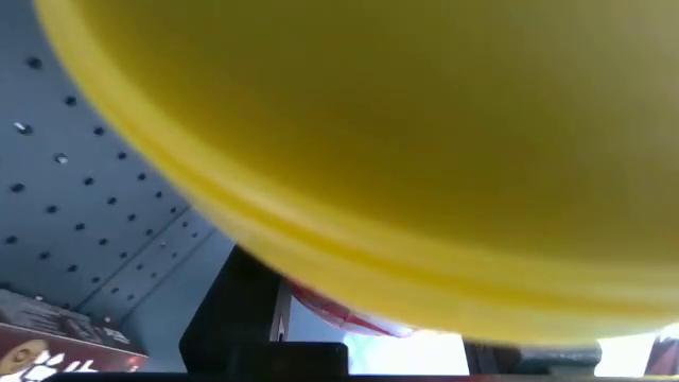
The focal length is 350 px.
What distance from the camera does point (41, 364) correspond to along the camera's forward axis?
0.20 m

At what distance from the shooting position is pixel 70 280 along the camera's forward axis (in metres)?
0.24

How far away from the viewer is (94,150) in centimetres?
20.9

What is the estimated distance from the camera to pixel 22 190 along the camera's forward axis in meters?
0.19

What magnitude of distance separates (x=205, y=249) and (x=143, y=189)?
104 millimetres

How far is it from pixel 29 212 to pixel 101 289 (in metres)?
0.10

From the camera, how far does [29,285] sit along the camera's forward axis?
21.8 cm

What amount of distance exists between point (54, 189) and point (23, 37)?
0.08 m

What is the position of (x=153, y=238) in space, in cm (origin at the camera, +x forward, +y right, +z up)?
(28.7, -15.4, -3.6)

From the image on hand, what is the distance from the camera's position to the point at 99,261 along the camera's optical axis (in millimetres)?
253

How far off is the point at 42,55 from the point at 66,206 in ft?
0.30

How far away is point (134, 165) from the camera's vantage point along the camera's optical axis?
0.24m

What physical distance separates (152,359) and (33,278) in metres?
0.11

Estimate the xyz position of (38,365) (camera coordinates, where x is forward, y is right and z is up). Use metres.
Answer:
(0.195, -0.169, -0.096)

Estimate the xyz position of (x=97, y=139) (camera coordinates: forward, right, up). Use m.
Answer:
(0.206, -0.144, 0.033)

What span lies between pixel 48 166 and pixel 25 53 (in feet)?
0.20

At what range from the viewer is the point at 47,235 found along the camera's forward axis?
0.21m

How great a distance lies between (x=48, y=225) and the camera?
0.683 feet
